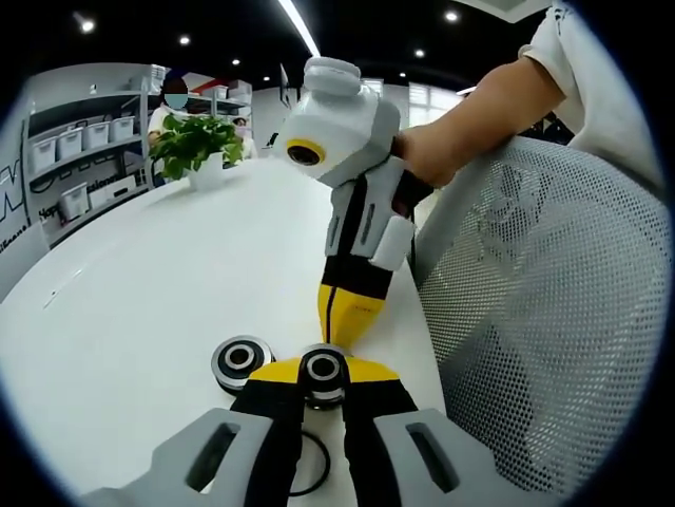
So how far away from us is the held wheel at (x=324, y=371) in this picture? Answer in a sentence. The photo places the held wheel at (x=324, y=371) at a depth of 5.0 inches.
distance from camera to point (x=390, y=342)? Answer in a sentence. The camera sees point (x=390, y=342) at a depth of 6.3 inches.
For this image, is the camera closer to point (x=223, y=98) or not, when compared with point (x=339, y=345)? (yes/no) no
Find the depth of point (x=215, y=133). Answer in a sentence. Point (x=215, y=133) is at a depth of 23.3 inches.
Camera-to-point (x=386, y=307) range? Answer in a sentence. The distance from the camera to point (x=386, y=307) is 7.6 inches.
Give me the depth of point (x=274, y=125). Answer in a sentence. Point (x=274, y=125) appears at a camera distance of 181.5 inches.
